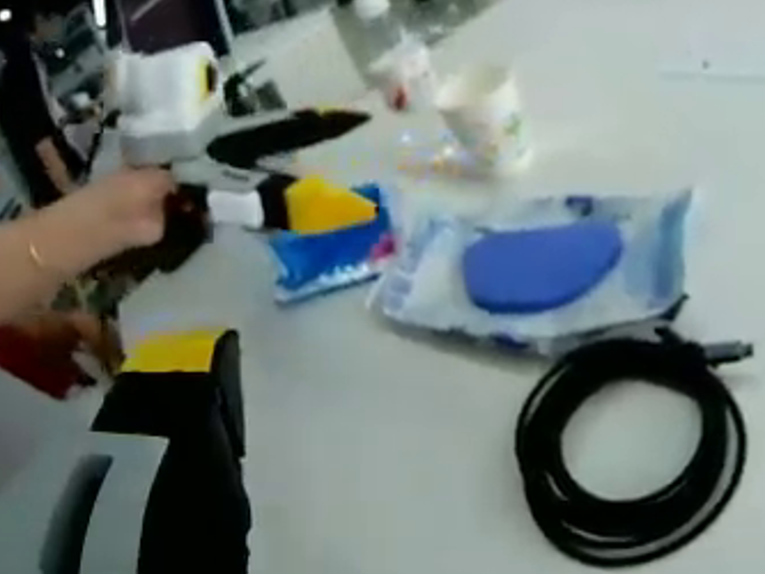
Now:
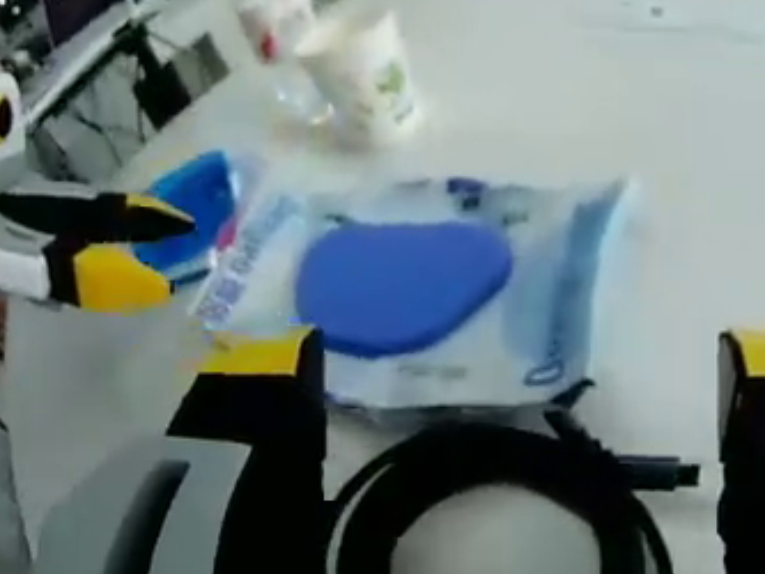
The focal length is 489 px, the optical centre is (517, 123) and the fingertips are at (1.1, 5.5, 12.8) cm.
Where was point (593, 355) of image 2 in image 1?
[685, 286]
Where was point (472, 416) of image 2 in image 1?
[610, 335]
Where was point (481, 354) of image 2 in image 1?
[613, 298]
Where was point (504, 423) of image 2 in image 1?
[630, 337]
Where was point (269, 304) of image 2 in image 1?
[438, 292]
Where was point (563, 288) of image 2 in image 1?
[661, 254]
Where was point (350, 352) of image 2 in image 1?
[518, 311]
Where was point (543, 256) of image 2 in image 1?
[644, 238]
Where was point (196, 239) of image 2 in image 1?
[353, 254]
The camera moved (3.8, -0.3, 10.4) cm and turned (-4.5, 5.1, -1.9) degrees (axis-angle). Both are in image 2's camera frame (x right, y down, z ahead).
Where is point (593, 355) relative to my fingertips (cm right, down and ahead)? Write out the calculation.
Same point in image 1: (685, 286)
Lens distortion: noticeable, but triangulation still works here
With the camera's turn undone = (685, 286) rotated by (4.5, -5.1, 1.9) degrees = (630, 245)
Disparity in y = 245 - 355 = -110 px
Pixels from centre = 245 - 123 = 122 px
Depth = (focal length × move down - pixels from centre × move ahead) / disparity = (489 × (-0.3) - 122 × 10.4) / (-110) = (-146.7 - 1268.8) / (-110) = -1415.5 / (-110) = 12.9 cm
Right of the camera ≈ 2.2 cm
Down from the camera ≈ 6.7 cm
Offset = (right, down, depth) - fingertips = (2.2, 6.7, 12.9) - (1.1, 5.5, 12.8) = (1.1, 1.2, 0.1) cm
Between the fingers? maybe
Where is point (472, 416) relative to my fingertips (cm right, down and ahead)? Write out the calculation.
Same point in image 1: (610, 335)
Lens distortion: too large to triangulate
Depth by eye ≈ 13.7 cm
Right of the camera ≈ -1.5 cm
Down from the camera ≈ 9.5 cm
Offset = (right, down, depth) - fingertips = (-1.5, 9.5, 13.7) - (1.1, 5.5, 12.8) = (-2.6, 4.0, 0.9) cm
Between the fingers? no
